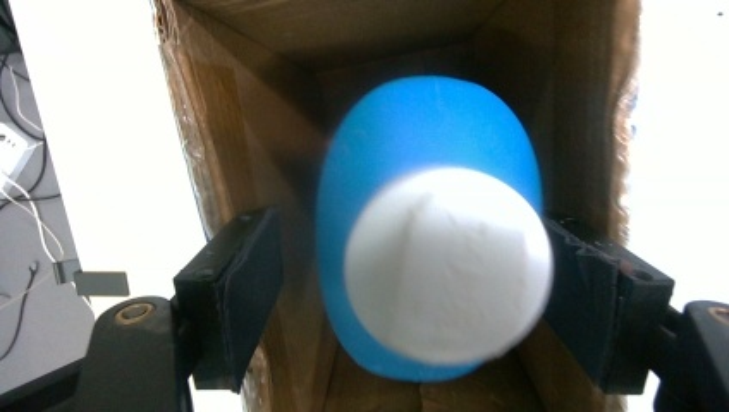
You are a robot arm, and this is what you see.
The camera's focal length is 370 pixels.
[request] Camera-to-spot at pixel (676, 52) range? Measure in mm. Just the number.
[reply] 219
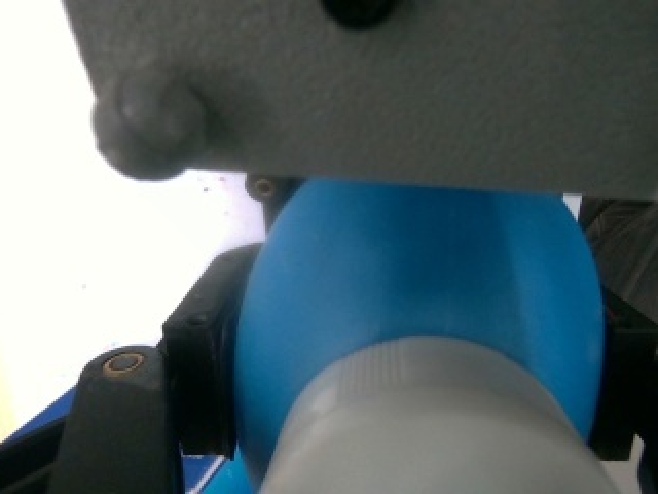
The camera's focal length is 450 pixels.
[request] Camera-to-grey cap near (441, 422) range? Measure in mm. Just the number.
[reply] 47
